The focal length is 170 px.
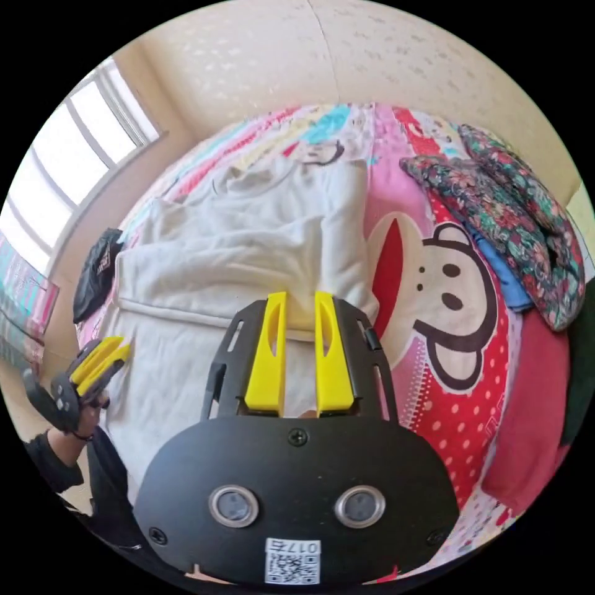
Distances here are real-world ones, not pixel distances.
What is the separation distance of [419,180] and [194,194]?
0.465 m

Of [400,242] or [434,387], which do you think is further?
[400,242]

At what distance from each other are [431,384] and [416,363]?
0.023m

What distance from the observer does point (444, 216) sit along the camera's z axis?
6.55 inches

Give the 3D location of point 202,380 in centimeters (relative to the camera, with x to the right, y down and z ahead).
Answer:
(-9.1, 7.2, 14.3)

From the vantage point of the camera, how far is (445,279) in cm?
13.7

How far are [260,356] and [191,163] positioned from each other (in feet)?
3.165

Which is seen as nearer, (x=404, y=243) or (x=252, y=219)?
(x=404, y=243)

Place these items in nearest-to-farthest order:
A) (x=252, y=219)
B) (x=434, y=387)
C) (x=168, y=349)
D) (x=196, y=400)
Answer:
(x=434, y=387) → (x=196, y=400) → (x=168, y=349) → (x=252, y=219)

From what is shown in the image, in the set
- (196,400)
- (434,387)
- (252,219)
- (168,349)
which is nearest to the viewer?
(434,387)

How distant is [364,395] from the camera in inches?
2.40

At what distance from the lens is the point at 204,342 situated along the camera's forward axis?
6.29 inches

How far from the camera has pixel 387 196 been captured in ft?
0.671

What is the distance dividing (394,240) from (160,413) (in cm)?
32.7

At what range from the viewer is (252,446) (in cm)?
4.1

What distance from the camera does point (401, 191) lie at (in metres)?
0.199

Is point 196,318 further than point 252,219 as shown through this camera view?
No

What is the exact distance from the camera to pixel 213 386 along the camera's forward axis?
6.4 centimetres

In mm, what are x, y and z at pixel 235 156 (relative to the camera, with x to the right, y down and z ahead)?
(-187, -439, 387)

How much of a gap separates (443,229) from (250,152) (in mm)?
511

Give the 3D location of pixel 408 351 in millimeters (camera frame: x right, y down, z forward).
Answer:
(94, 39, 127)

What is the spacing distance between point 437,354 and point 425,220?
0.539 ft

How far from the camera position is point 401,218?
18.3cm
